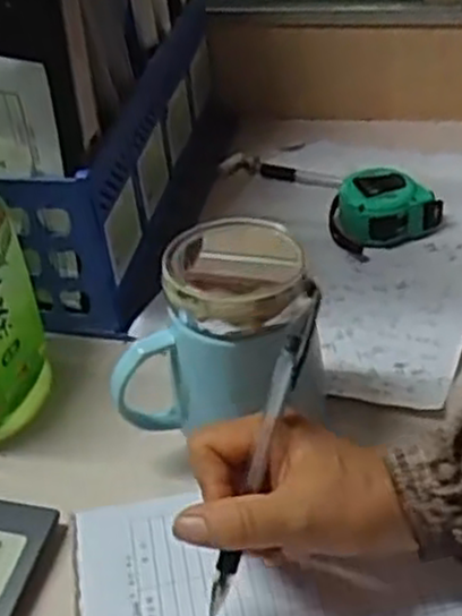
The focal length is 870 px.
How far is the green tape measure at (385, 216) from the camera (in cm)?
66.2
